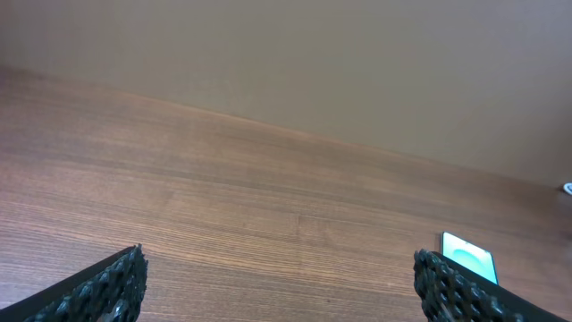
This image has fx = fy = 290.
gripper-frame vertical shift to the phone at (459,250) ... 21 cm down
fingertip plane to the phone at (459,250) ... 23 cm
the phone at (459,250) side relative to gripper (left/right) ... right
